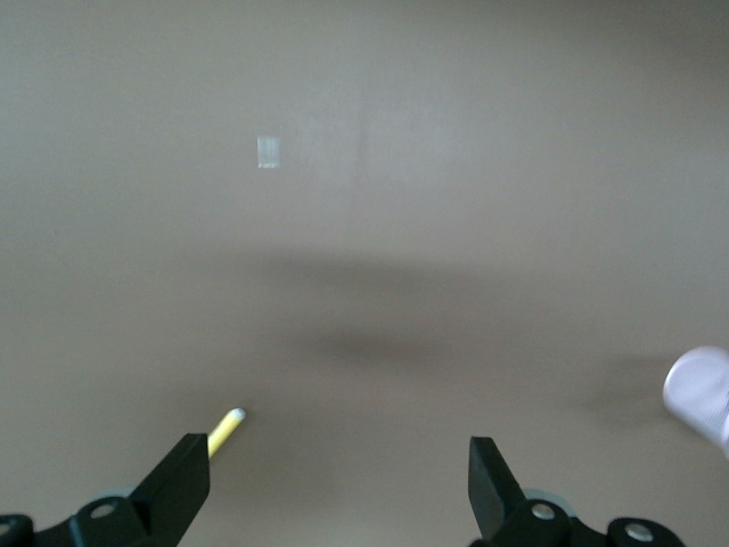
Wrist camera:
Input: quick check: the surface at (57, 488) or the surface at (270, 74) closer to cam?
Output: the surface at (270, 74)
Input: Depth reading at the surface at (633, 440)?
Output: 52.7 cm
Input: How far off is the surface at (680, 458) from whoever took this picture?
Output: 53.2 cm
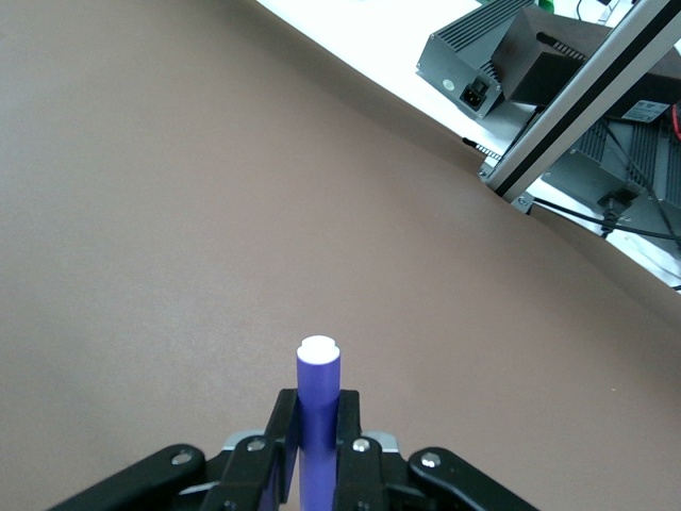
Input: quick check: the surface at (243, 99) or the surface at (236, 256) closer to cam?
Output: the surface at (236, 256)
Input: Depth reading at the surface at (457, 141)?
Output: 49.8 cm
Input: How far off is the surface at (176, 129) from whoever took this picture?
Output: 41.7 cm
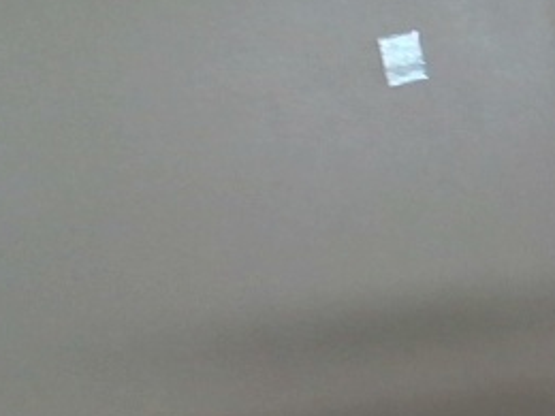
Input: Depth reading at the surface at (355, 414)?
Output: 53.0 cm
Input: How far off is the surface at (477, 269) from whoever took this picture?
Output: 50.6 cm
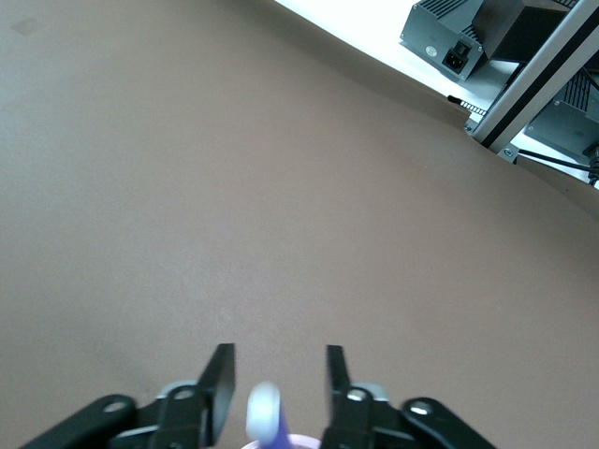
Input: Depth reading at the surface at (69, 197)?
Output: 33.3 cm
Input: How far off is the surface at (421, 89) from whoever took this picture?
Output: 47.1 cm
